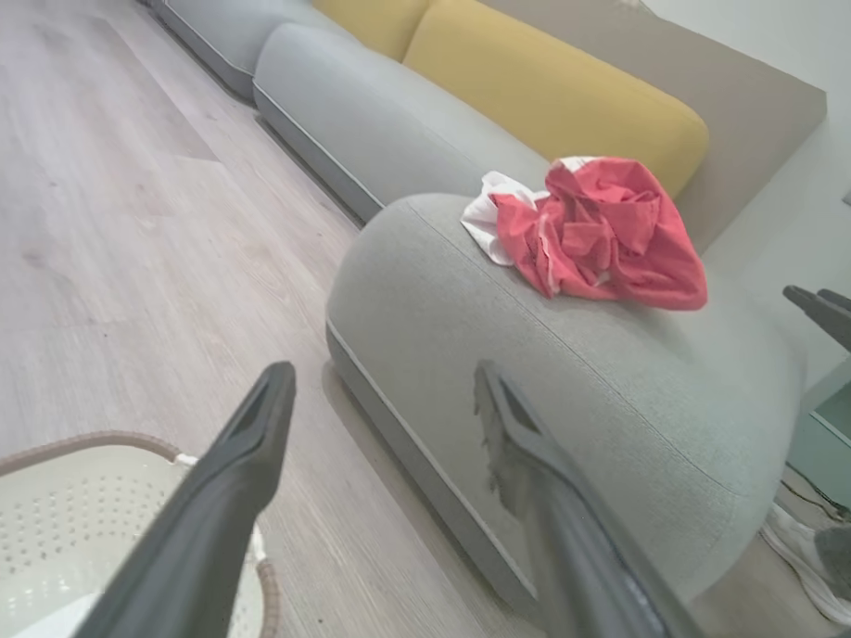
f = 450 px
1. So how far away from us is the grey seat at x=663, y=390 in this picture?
It's 45.4 centimetres away.
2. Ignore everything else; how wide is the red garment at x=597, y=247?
The red garment at x=597, y=247: about 20.4 centimetres.
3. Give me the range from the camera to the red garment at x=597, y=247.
The red garment at x=597, y=247 sits about 52.3 centimetres away.
